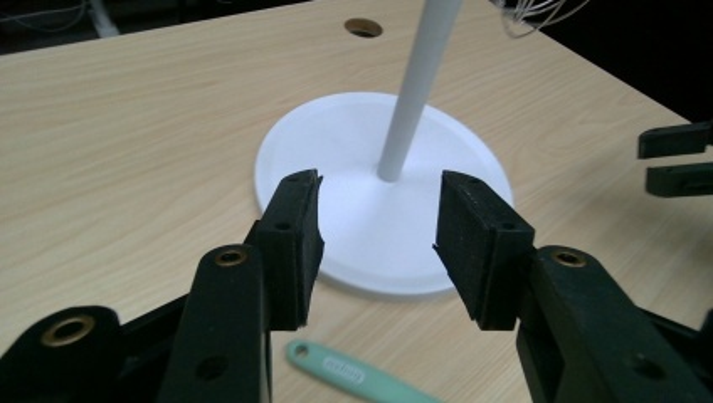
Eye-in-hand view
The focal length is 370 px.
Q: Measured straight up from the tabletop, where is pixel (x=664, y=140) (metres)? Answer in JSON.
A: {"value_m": 0.077}
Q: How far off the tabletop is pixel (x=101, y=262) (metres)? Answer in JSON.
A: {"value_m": 0.000}
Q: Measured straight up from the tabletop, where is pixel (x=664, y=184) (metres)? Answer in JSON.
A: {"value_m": 0.071}
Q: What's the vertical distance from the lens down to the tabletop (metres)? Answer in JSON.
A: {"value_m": 0.227}
